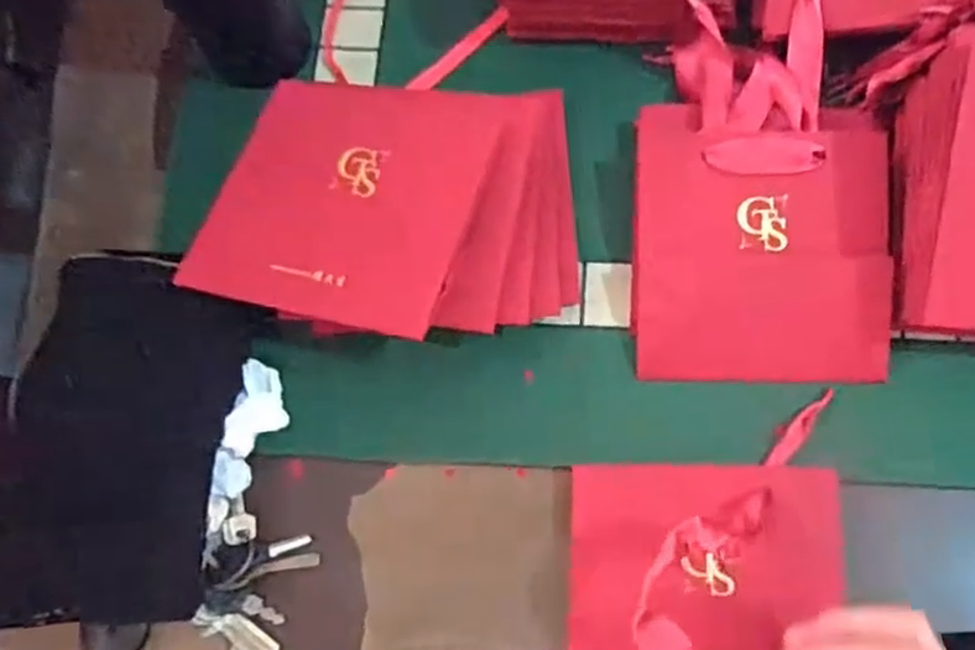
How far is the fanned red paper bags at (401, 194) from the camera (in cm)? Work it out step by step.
Opposite edges: (181, 260), (580, 278)
Physical size ~ 22.5 cm
Size in pixels = sqrt((580 - 181)**2 + (278 - 260)**2) = 399 px
Focal length ~ 770 px
Distance from the camera = focal length * physical size / size in pixels = 770 * 22.5 / 399 = 43.4 cm
